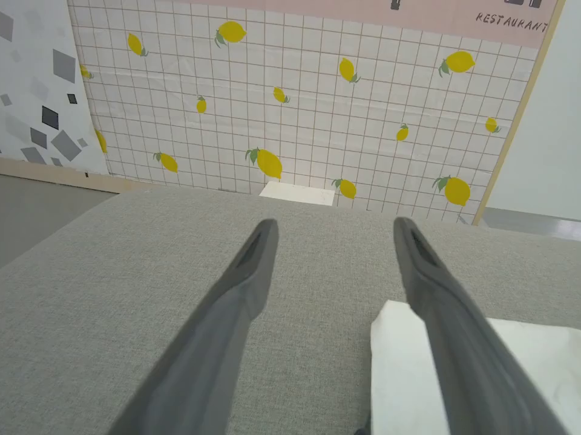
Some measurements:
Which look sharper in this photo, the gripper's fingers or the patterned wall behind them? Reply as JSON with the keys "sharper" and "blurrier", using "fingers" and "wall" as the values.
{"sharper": "wall", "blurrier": "fingers"}
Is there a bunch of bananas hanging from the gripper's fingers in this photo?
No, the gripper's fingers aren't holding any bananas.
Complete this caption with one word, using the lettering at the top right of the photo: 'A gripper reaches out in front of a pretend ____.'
Restaurant
does the camera sit more than 100cm from the lemon-patterned tiled panel seen at 301,91
Return a boolean.
False
In this picture, how far from the camera is the spot at 580,196? Use centimeters.
93.7
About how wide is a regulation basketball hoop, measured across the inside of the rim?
A regulation basketball hoop is about 46 centimetres (18 inches) across.
